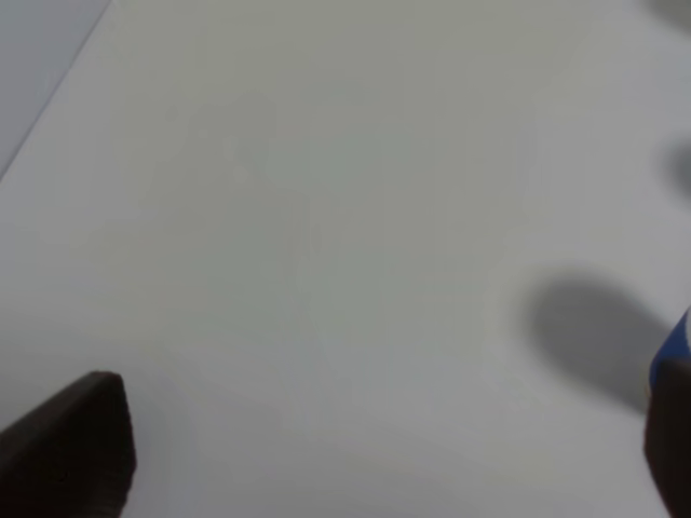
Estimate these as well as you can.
Question: i need the depth for the surface at (217, 52)
Answer: 531 millimetres

Question: Measure the straight-line distance from the surface at (138, 352) to the surface at (44, 130).
Answer: 208 millimetres

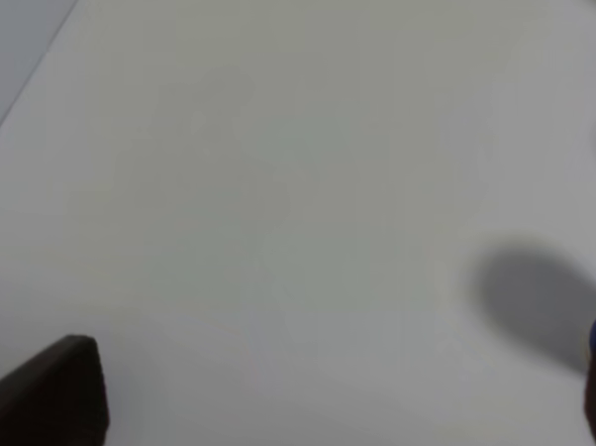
Question: i need the depth for the surface at (101, 268)
Answer: 387 millimetres

Question: Measure the straight-line distance from the surface at (192, 368) to the surface at (503, 50).
Answer: 383 millimetres

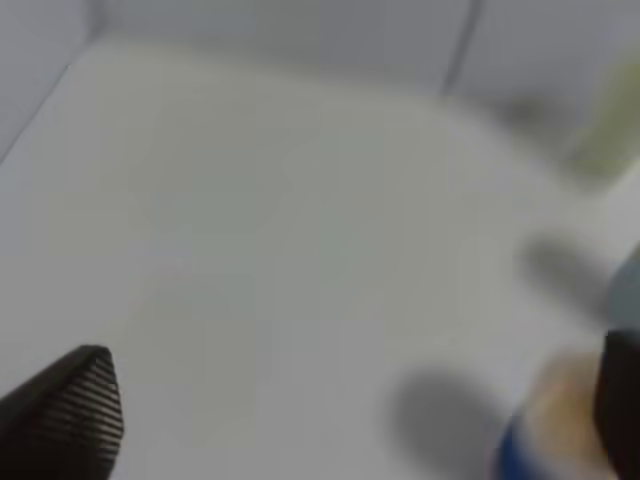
Question: i need the depth for the surface at (407, 442)
Answer: 348 millimetres

Question: Measure the straight-line distance from the surface at (413, 241) to the surface at (314, 151).
Answer: 120 millimetres

